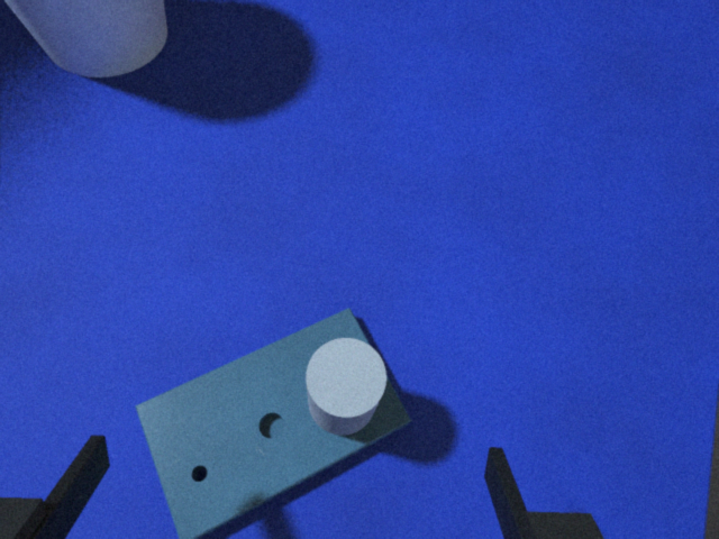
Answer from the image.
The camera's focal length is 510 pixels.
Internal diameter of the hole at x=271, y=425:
9mm
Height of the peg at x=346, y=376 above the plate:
33mm
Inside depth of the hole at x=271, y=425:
5mm
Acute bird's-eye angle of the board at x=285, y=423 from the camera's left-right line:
28 degrees
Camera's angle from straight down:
27 degrees
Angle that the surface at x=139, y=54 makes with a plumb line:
8 degrees
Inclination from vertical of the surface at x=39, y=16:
8 degrees
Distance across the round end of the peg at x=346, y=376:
24mm
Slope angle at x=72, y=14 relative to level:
82 degrees
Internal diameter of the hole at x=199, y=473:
5mm
